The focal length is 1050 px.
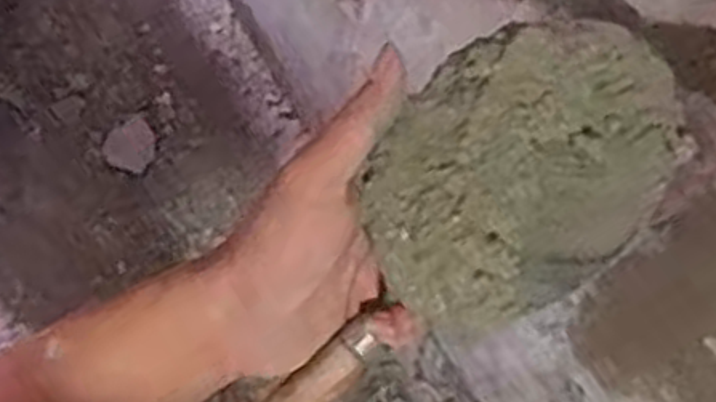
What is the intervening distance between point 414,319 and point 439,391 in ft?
3.50

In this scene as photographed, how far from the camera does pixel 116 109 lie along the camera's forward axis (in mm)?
1614

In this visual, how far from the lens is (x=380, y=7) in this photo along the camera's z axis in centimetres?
103.5

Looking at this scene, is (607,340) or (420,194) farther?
(607,340)

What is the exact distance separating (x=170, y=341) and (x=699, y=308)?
1.515ft

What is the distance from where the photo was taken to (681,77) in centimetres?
63.1

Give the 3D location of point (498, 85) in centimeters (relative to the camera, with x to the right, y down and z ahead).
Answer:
(6.1, -5.0, 46.3)

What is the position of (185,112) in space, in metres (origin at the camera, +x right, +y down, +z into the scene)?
(-0.260, -0.133, 1.562)

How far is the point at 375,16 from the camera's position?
1.05 meters

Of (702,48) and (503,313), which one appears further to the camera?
(702,48)

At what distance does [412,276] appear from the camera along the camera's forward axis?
0.44 m

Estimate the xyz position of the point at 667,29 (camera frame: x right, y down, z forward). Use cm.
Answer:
(17.9, -10.0, 62.1)

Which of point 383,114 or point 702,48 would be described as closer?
point 383,114

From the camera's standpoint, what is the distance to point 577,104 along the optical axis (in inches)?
18.78

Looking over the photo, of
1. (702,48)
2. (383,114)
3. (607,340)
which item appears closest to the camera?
(383,114)

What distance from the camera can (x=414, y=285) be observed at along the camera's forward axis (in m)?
0.44

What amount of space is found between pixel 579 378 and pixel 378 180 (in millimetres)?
651

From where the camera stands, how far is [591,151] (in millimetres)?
477

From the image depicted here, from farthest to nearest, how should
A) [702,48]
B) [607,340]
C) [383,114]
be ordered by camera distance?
[607,340], [702,48], [383,114]

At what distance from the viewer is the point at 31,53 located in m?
1.61

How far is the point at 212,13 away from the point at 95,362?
1274mm

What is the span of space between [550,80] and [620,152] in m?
0.05

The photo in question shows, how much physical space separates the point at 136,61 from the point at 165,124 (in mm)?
162
